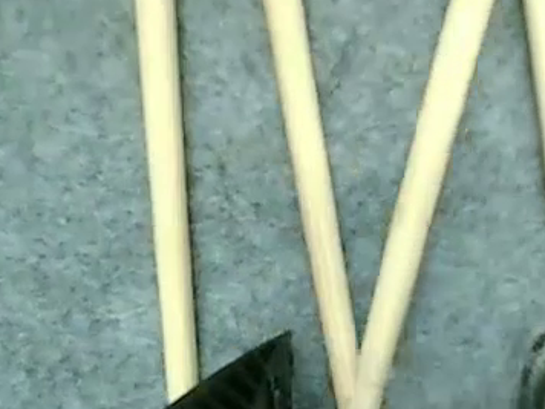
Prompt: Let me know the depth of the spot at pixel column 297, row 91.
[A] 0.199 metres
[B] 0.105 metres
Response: [B] 0.105 metres

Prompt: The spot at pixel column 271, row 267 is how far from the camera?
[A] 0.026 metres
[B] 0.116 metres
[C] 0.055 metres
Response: [B] 0.116 metres

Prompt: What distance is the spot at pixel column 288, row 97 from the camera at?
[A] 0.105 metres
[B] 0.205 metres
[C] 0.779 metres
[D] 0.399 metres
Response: [A] 0.105 metres

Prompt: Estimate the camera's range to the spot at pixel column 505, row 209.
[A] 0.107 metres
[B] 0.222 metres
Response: [A] 0.107 metres

